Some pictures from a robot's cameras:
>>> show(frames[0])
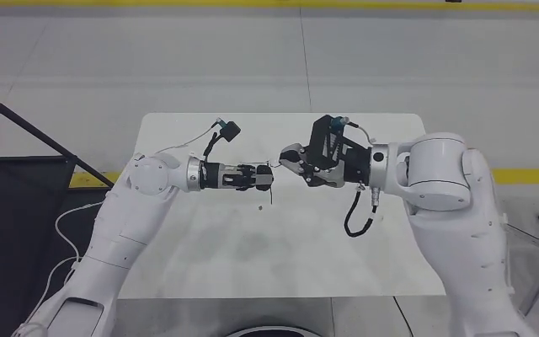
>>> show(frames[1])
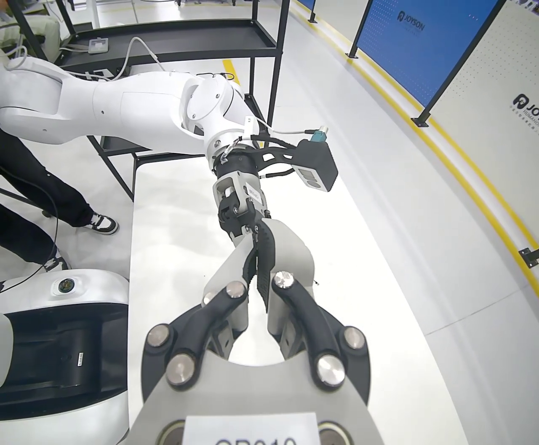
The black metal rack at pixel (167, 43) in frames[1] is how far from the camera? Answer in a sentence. The estimated depth of the black metal rack at pixel (167, 43) in frames[1] from the camera is 718 mm.
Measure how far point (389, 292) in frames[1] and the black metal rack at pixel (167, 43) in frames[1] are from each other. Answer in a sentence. The estimated distance from the black metal rack at pixel (167, 43) in frames[1] to point (389, 292) in frames[1] is 1080 mm.
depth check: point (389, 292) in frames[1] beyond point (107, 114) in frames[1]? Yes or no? yes
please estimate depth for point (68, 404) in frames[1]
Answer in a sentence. The z-distance from the camera to point (68, 404) in frames[1] is 459 mm.
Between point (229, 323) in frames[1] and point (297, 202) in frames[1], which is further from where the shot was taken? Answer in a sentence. Between point (297, 202) in frames[1] and point (229, 323) in frames[1], the one lying at greater depth is point (297, 202) in frames[1].
